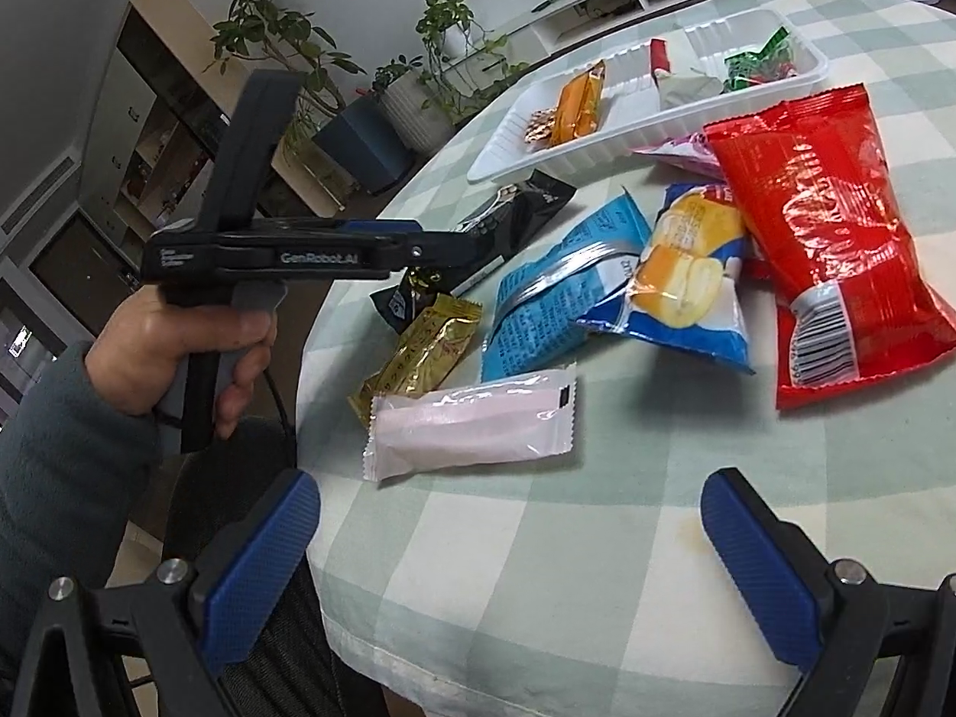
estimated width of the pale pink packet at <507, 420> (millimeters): 33
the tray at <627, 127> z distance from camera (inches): 10
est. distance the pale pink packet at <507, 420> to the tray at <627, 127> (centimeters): 20
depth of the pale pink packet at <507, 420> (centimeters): 18
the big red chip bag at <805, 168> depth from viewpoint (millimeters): 135
